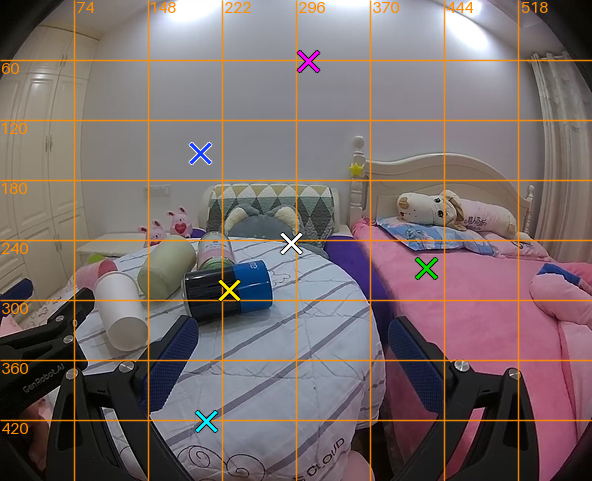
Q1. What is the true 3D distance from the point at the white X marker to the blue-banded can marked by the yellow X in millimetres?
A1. Looks like 753mm.

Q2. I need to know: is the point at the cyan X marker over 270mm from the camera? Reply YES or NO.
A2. NO

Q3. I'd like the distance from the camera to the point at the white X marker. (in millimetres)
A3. Looks like 1008mm.

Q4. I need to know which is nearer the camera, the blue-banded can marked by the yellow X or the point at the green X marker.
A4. That's the blue-banded can marked by the yellow X.

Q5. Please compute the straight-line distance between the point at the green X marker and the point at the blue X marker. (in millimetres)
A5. Close to 1331mm.

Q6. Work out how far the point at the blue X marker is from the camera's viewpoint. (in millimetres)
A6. It's about 1214mm away.

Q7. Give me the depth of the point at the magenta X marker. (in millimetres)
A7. Close to 970mm.

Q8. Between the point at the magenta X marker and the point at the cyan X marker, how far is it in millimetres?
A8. They're about 1506mm apart.

